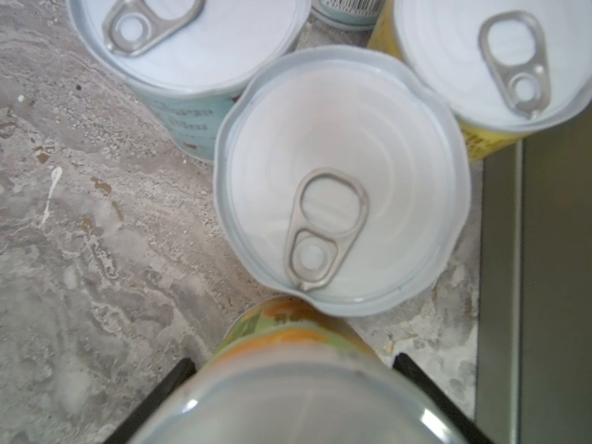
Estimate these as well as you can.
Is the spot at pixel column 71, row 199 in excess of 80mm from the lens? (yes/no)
yes
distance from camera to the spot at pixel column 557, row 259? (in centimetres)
10.3cm
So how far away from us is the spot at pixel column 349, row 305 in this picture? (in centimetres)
7.1cm
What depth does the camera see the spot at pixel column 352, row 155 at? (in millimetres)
75mm
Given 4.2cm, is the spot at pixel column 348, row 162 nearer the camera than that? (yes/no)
no
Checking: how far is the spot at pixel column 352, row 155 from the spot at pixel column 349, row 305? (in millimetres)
41mm
